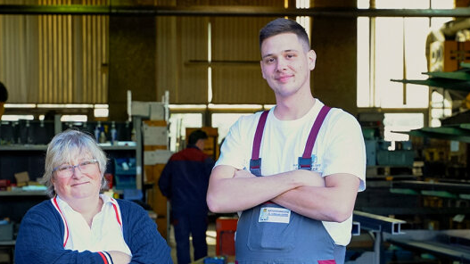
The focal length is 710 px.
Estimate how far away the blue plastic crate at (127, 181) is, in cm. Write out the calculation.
Endpoints: (114, 181), (136, 181)
Physical size ≈ 26.4 cm
Apparent size = 136 - 114 = 22 px
Distance = focal length * physical size / apparent size = 710 * 26.4 / 22 = 852.0 cm
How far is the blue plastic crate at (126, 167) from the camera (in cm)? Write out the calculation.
Endpoints: (114, 167), (136, 167)
Physical size ≈ 27.0 cm
Apparent size = 136 - 114 = 22 px
Distance = focal length * physical size / apparent size = 710 * 27.0 / 22 = 871.4 cm
